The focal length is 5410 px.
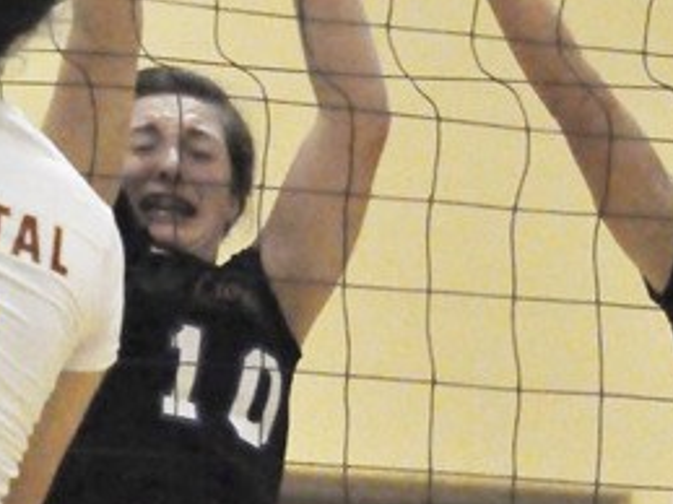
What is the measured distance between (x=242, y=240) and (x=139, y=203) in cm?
343

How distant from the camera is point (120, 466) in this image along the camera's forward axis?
276 inches

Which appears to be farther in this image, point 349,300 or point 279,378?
point 349,300

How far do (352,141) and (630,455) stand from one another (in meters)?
4.02

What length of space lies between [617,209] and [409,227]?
4016 millimetres

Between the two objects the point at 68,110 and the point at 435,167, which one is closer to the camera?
the point at 68,110

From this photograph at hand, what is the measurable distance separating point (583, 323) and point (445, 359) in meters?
0.33

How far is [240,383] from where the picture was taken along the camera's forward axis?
23.6 feet

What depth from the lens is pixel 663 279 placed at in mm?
7516

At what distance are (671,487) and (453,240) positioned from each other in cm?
73

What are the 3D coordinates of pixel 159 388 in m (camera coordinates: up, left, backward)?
(-0.18, 0.23, -7.10)

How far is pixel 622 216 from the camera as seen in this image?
753cm

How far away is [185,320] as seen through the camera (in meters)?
7.21

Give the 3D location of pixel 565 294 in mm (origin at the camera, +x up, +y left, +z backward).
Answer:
(-91, -488, -11557)

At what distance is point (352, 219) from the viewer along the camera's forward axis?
25.2 ft

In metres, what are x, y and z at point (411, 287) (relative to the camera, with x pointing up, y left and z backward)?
(-0.07, -0.16, -11.51)

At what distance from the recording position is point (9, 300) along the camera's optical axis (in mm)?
4458

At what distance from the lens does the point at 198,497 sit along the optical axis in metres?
7.03

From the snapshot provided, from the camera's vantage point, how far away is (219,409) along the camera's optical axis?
7.11 meters

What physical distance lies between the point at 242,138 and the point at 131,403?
0.65 meters

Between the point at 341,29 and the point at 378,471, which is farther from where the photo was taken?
the point at 378,471
